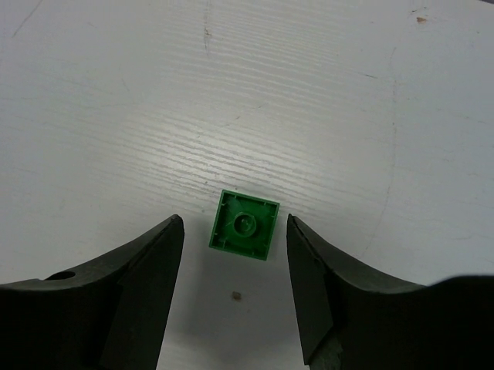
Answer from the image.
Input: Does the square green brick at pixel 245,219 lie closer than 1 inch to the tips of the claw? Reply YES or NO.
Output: YES
